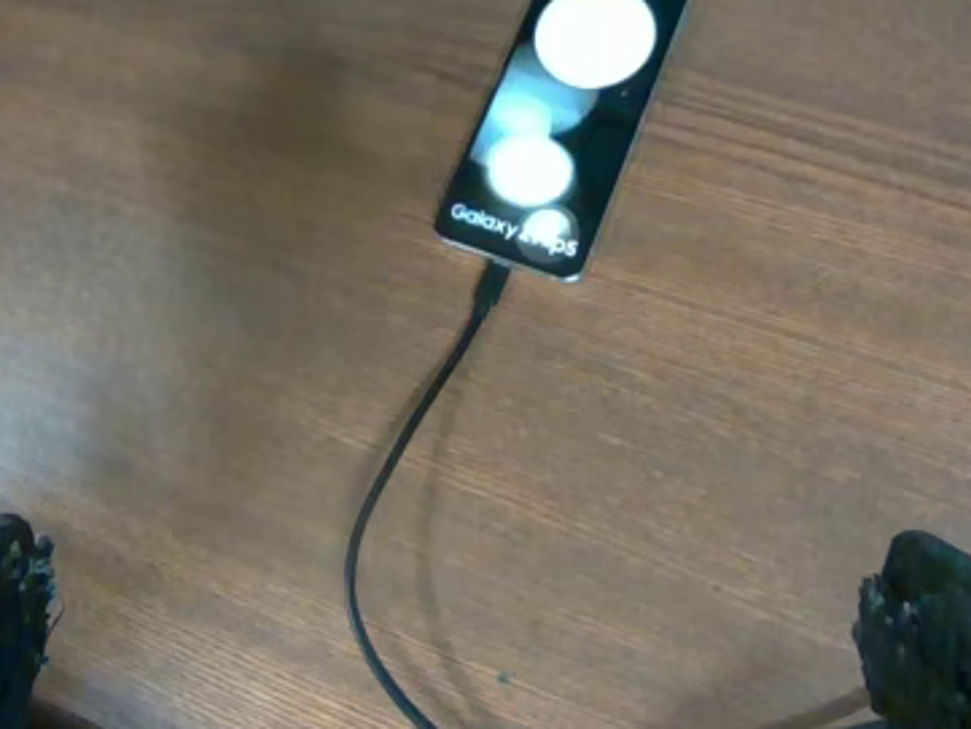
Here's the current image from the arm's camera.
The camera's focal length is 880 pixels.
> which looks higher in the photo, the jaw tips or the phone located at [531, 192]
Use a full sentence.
The phone located at [531, 192] is higher in the photo.
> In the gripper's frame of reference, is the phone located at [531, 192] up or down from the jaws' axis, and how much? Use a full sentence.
The gripper's vertical error to the phone located at [531, 192], expressed in its own frame, is 7.1 centimetres down.
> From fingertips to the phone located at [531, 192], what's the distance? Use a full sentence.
The straight-line distance between the gripper tips and the phone located at [531, 192] is 31.0 centimetres.
